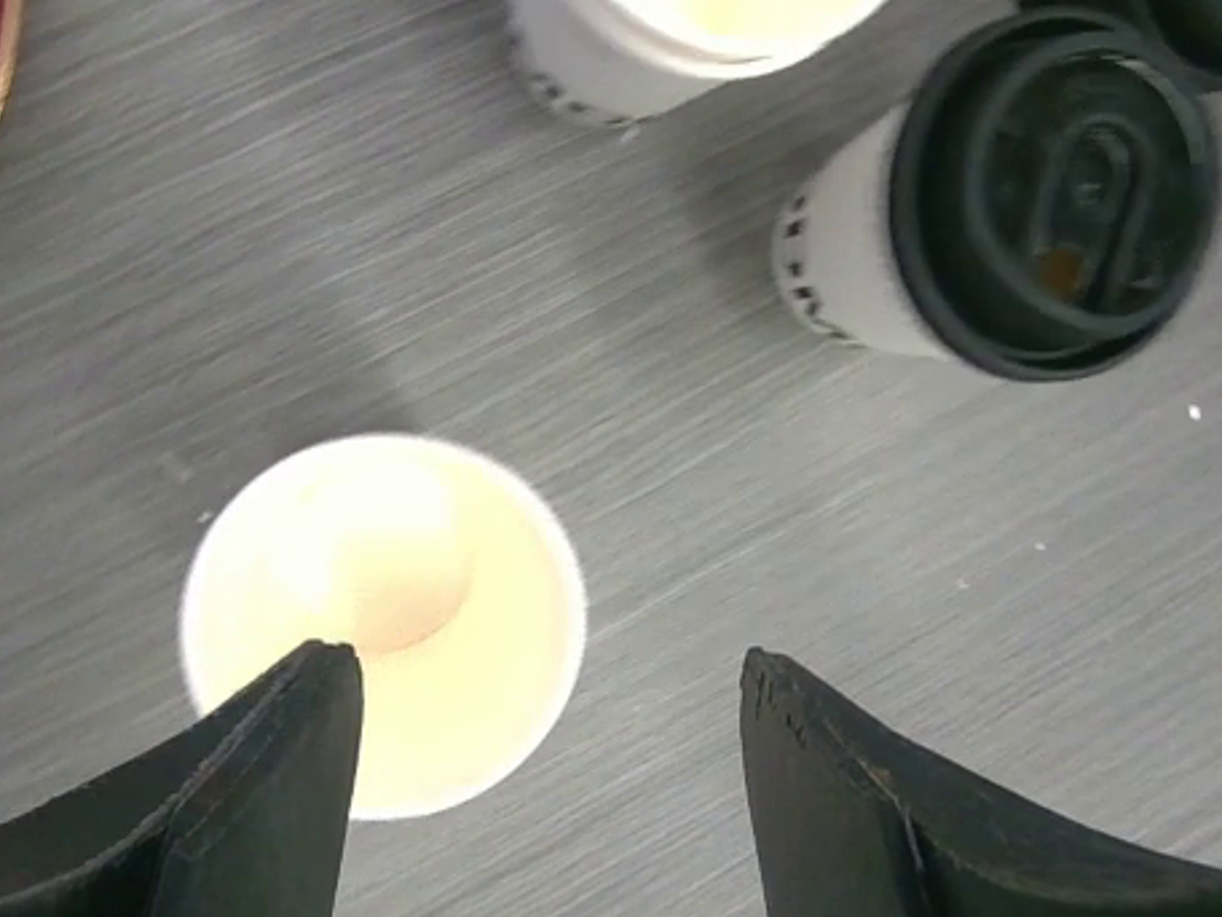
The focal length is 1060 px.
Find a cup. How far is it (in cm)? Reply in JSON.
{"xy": [1016, 221], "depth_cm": 24.1}
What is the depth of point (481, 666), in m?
0.289
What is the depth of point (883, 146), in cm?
26.3
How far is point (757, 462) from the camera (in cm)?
36.4
